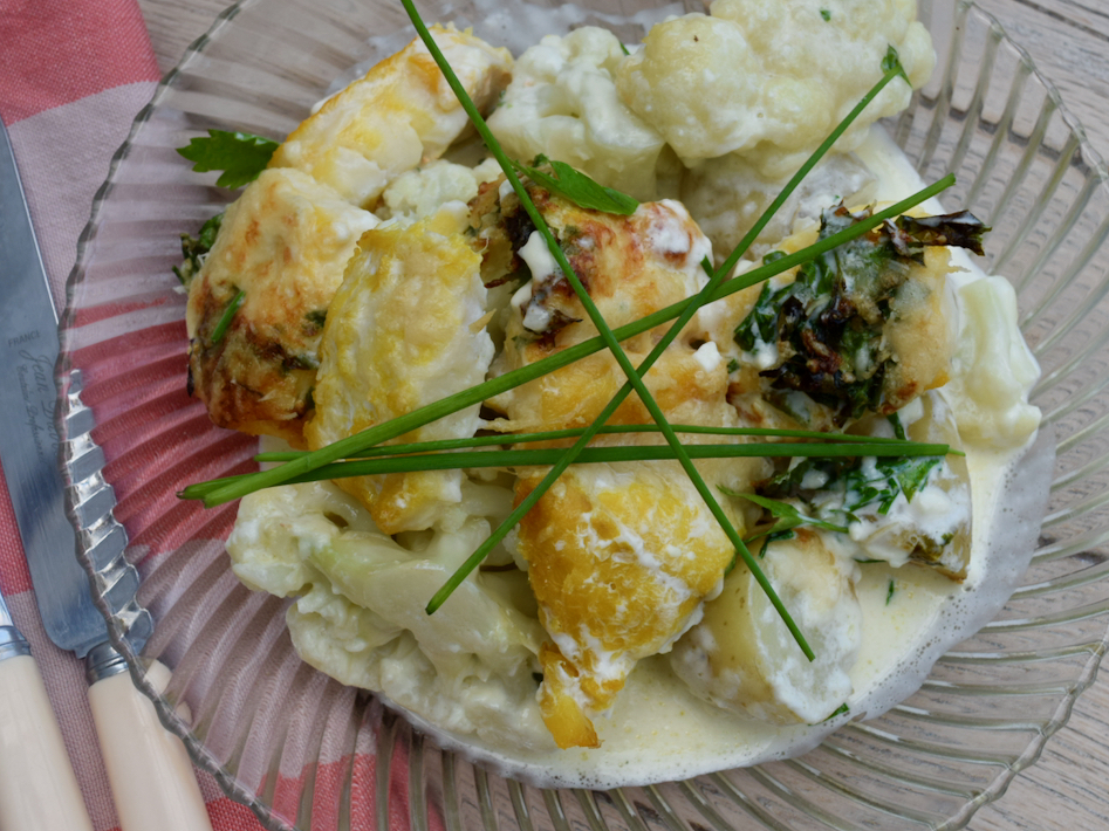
the golden baked fish piece at pixel (616,513) len ... 11.7 cm
the chive stalk at pixel (538,368) actual length ... 17.4 cm
width across the golden baked fish piece at pixel (616,513) ... 5.3 cm
longest extent of the white cauliflower piece at pixel (392,615) ... 9.0 cm
the white cauliflower piece at pixel (392,615) breadth ... 5.5 cm
